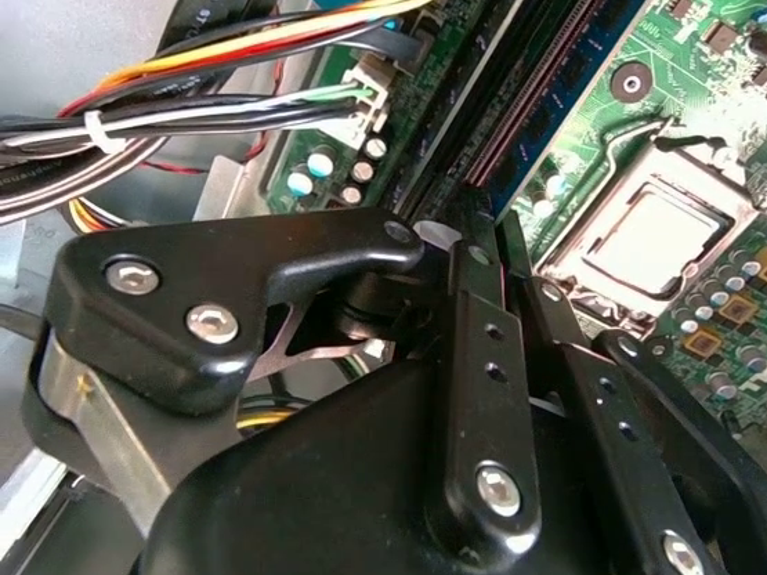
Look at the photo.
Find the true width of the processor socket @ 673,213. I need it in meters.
The true width of the processor socket @ 673,213 is 0.06 meters.

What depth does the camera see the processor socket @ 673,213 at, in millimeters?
The distance between the lens and the processor socket @ 673,213 is 175 millimeters.

